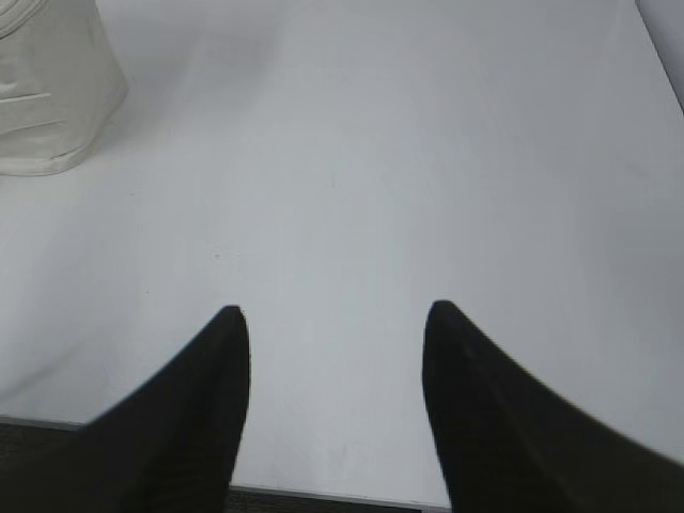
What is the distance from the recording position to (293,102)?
1.488 feet

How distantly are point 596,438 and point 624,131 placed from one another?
1.427 ft

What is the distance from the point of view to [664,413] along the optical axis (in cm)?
32.7

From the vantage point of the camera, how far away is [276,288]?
368 mm

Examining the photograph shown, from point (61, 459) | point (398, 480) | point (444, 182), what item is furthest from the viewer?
point (444, 182)

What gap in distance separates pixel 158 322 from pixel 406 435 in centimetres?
17.8

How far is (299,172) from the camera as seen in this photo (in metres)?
0.417

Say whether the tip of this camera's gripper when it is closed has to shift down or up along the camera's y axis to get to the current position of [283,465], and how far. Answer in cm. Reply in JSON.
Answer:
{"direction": "down", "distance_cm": 10.9}

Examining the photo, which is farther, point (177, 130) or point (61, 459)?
point (177, 130)

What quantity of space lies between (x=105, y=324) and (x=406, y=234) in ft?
0.717

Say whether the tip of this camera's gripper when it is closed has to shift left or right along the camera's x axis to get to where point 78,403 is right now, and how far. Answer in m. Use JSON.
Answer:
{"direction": "left", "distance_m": 0.164}

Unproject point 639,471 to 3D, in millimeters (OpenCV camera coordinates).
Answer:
(34, 27, 61)

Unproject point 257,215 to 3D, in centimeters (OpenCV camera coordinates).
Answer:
(-6.6, -1.6, 39.8)

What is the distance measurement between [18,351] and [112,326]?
0.060m

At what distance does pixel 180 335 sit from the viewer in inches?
13.80

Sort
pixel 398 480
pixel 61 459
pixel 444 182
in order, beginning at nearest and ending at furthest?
pixel 61 459 < pixel 398 480 < pixel 444 182

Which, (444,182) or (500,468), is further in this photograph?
(444,182)

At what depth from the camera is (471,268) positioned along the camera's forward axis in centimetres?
37.6

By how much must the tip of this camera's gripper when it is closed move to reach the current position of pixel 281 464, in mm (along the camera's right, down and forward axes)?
(-36, 108, 189)

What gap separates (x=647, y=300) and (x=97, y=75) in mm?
433

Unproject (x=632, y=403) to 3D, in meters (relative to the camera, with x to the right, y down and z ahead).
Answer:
(0.180, 0.104, 0.330)

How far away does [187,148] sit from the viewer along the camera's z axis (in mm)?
429

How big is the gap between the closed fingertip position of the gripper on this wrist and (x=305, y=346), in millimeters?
232

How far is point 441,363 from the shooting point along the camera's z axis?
0.342 feet

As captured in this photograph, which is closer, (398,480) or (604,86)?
(398,480)

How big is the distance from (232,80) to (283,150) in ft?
0.299

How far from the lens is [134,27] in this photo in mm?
499
